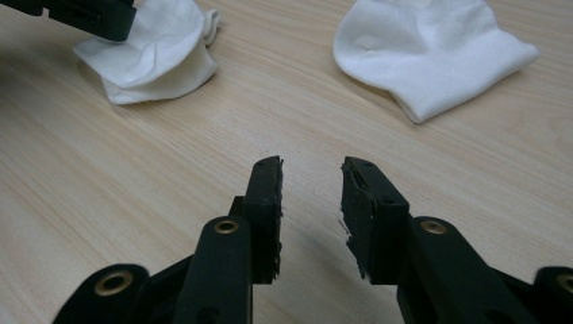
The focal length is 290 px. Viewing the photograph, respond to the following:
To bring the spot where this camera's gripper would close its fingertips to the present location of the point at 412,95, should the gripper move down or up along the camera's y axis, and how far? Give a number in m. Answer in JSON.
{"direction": "up", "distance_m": 0.042}

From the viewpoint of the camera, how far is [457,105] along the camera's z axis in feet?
0.530

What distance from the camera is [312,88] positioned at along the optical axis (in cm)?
17.5

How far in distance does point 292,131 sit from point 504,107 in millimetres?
117

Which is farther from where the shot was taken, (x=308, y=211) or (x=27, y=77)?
(x=27, y=77)

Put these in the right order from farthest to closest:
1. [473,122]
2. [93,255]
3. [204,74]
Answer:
[204,74]
[473,122]
[93,255]

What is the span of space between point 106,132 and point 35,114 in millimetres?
53

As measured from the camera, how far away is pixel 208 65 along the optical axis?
0.179 meters

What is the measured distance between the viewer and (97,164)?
0.510ft

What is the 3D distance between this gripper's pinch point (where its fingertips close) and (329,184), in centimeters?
3.1

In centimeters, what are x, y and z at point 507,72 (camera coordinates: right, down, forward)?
(12.3, -5.0, 16.2)

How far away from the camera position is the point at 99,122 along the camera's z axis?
0.563 feet

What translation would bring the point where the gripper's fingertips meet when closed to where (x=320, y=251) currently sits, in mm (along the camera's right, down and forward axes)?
(6, 32, 12)

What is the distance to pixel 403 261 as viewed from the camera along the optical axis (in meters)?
0.072

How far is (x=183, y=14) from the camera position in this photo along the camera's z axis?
18.3 centimetres

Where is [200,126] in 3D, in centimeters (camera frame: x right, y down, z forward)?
(-4.8, -2.0, 16.5)

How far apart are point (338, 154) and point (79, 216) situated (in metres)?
0.130

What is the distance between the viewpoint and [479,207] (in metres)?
0.130

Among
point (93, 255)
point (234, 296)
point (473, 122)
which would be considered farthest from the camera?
point (473, 122)

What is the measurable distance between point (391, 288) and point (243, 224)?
77 millimetres

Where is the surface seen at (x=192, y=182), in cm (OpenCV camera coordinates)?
(-4.6, 1.1, 14.6)

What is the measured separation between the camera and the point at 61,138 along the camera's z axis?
0.167 meters

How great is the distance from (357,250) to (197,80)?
0.143 meters

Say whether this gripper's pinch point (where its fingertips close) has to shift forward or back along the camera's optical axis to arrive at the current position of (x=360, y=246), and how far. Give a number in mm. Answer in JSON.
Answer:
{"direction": "back", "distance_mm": 32}

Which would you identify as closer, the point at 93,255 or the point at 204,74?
the point at 93,255

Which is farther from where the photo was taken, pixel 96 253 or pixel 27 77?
pixel 27 77

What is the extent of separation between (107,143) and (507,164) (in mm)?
208
